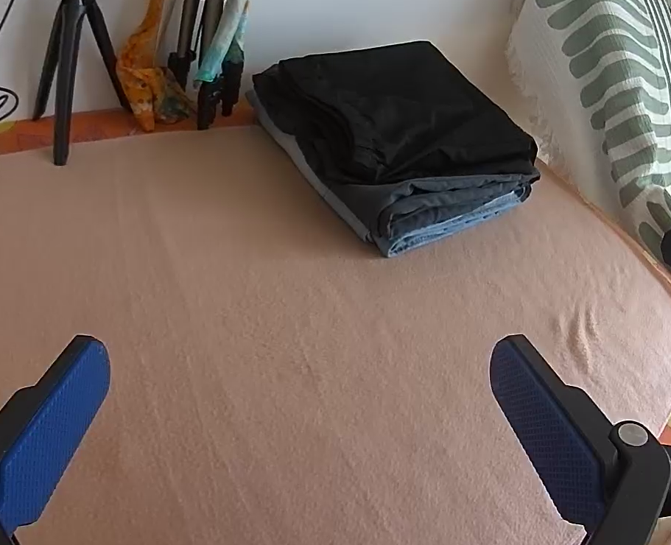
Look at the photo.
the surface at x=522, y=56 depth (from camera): 65.0 cm
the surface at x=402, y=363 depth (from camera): 32.2 cm
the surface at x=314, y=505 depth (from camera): 23.5 cm
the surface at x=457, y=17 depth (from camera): 64.0 cm
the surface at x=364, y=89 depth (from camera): 44.5 cm
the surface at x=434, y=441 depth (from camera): 28.2 cm
